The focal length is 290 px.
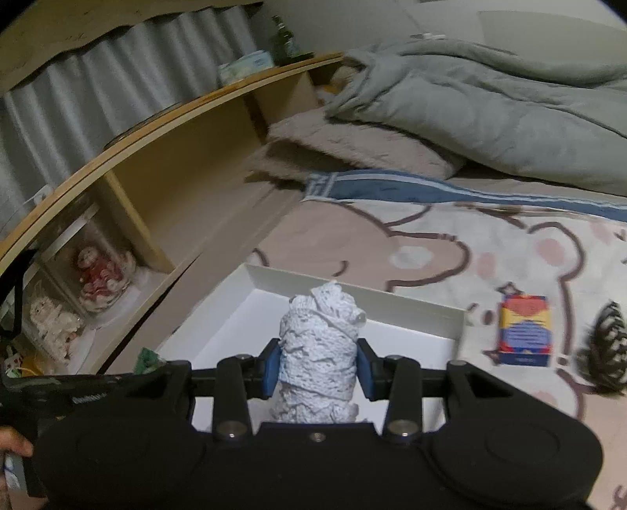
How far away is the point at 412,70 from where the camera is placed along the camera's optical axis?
0.53m

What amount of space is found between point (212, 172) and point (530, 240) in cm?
88.4

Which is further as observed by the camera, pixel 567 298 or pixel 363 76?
pixel 363 76

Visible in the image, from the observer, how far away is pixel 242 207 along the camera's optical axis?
0.68m

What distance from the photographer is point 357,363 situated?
4.74 inches

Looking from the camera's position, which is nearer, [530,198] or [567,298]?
[567,298]

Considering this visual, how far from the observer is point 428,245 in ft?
1.37

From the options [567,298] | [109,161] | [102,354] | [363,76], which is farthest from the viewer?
[363,76]

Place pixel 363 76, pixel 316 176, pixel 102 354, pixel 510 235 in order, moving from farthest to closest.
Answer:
pixel 316 176 → pixel 363 76 → pixel 102 354 → pixel 510 235

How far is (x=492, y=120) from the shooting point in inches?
18.19

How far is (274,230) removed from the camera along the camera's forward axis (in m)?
0.52

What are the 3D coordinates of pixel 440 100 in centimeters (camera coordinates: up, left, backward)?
(35.5, -25.0, -49.1)

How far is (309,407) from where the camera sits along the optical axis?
110 mm

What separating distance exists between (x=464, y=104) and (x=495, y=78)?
0.19m

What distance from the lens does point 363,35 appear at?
85.8 cm

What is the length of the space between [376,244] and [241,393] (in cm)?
40.9

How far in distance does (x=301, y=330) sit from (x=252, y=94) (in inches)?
43.05

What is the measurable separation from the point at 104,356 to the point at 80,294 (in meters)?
0.16

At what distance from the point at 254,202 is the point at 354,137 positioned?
0.967ft

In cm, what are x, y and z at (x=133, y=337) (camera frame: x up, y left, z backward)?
(-12.5, 36.1, -47.5)

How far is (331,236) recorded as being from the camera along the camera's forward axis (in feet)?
1.64

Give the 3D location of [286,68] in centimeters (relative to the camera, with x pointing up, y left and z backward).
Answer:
(60.8, 9.9, -71.7)

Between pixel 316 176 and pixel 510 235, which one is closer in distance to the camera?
pixel 510 235
